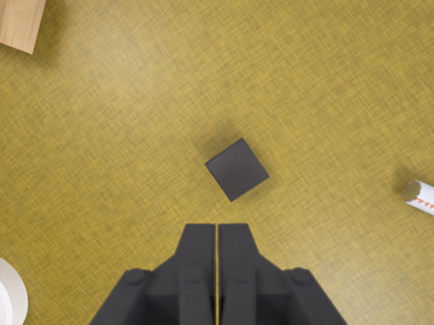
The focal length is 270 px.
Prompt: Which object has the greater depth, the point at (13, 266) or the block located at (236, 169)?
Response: the point at (13, 266)

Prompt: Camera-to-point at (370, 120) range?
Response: approx. 207 mm

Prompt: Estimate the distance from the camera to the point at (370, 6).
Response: approx. 199 mm

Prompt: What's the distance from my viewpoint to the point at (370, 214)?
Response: approx. 214 mm

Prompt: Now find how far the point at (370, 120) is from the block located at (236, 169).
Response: approx. 109 mm

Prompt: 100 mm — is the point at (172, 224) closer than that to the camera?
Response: no

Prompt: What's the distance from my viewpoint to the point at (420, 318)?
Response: approx. 218 mm

